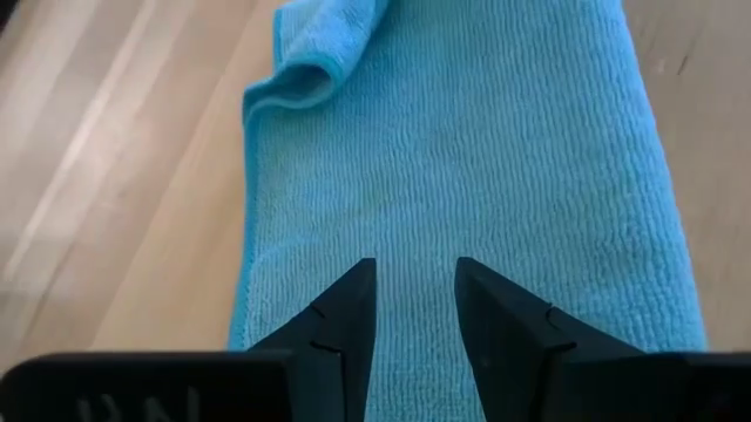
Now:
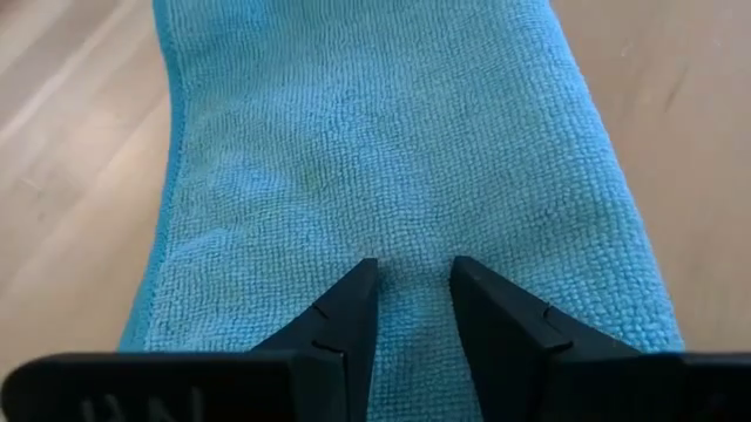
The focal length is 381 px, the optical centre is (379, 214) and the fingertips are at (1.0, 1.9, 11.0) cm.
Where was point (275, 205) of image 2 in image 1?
[346, 217]
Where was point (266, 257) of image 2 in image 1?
[341, 265]
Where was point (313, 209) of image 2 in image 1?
[380, 223]
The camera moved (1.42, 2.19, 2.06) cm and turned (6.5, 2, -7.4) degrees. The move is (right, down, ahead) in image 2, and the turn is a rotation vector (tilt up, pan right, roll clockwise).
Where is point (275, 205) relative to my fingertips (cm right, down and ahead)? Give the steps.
Same point in image 1: (346, 217)
Lens distortion: small
Corrected for the turn = (346, 217) rotated by (-6.5, -2, 7.4) degrees = (329, 255)
Shift in x = 329 - 275 = 54 px
Pixels from centre = 329 - 379 = -50 px
Depth = (focal length * move right - pixels from centre * move ahead) / shift = (381 * 1.42 - (-50) * 2.06) / 54 = (541.02 - (-103)) / 54 = 644.02 / 54 = 11.9 cm
Right of the camera = (x - centre x) * depth / focal length = (275 - 379) * 11.9 / 381 = -3.2 cm
Down from the camera = (y - centre y) * depth / focal length = (205 - 214) * 11.9 / 381 = -0.3 cm
From the fingertips = (right, down, depth) - fingertips = (-3.2, -0.3, 11.9) - (1.0, 1.9, 11.0) = (-4.2, -2.2, 0.9) cm
Is that point where the fingertips would close? no
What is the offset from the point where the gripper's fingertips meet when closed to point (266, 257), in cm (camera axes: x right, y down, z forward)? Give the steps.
Same point in image 1: (341, 265)
Lens distortion: small
Corrected for the turn = (341, 265) rotated by (-6.5, -2, 7.4) degrees = (317, 304)
Shift in x = 317 - 266 = 51 px
Pixels from centre = 317 - 379 = -62 px
Depth = (focal length * move right - pixels from centre * move ahead) / shift = (381 * 1.42 - (-62) * 2.06) / 51 = (541.02 - (-127.72)) / 51 = 668.74 / 51 = 13.1 cm
Right of the camera = (x - centre x) * depth / focal length = (266 - 379) * 13.1 / 381 = -3.9 cm
Down from the camera = (y - centre y) * depth / focal length = (257 - 214) * 13.1 / 381 = 1.5 cm
From the fingertips = (right, down, depth) - fingertips = (-3.9, 1.5, 13.1) - (1.0, 1.9, 11.0) = (-4.9, -0.4, 2.1) cm
Is that point where the fingertips would close? no
